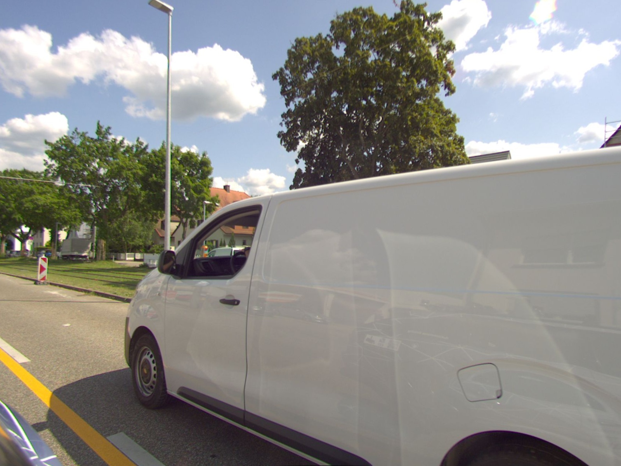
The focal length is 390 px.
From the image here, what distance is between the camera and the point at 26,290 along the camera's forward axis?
16.7m

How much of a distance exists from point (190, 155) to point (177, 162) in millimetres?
1341

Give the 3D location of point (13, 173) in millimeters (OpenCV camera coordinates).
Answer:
(-47465, -9281, 63780)

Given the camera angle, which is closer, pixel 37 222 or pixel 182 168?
pixel 182 168

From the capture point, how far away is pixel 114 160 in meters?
40.3

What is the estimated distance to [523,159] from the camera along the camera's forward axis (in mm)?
1666

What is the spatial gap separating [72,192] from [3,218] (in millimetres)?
26075

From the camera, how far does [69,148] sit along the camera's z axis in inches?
1506

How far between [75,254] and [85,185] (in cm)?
822

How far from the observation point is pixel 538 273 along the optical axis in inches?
57.2

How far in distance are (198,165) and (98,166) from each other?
50.6 ft

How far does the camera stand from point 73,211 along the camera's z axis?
51132mm

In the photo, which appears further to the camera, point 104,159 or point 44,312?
point 104,159

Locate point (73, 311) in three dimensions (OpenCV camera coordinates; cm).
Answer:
(-630, 202, 1055)

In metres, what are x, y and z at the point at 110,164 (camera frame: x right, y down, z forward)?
(-19.54, -6.53, 38.66)

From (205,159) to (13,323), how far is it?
2413 centimetres

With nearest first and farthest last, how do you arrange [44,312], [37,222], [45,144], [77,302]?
[44,312] < [77,302] < [45,144] < [37,222]

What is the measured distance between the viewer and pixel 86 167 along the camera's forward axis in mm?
38448

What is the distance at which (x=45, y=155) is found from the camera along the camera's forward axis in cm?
3757

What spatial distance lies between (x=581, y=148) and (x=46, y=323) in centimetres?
989

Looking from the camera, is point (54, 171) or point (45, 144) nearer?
point (45, 144)

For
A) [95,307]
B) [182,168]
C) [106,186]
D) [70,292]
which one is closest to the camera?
[95,307]

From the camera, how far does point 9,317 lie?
9.42 metres
